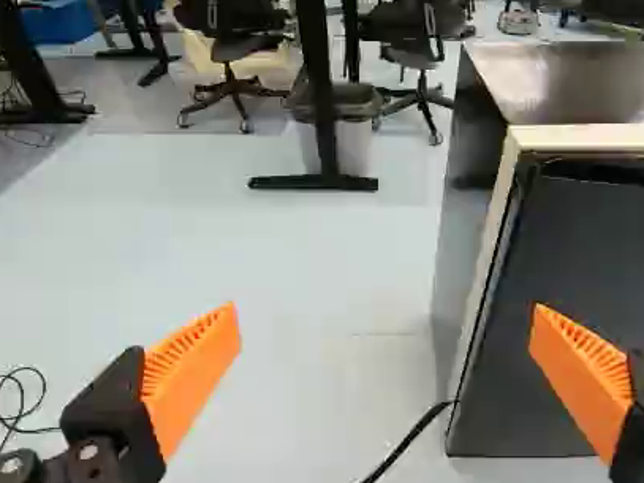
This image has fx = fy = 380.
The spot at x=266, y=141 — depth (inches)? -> Approx. 81.1 in
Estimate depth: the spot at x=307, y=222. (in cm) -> Approx. 152.4 cm
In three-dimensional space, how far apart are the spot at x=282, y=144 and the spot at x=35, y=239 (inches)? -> Approx. 42.6 in
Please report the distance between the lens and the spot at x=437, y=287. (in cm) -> Approx. 96.7 cm
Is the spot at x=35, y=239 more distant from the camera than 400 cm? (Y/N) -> N
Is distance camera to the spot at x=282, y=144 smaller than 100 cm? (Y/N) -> N
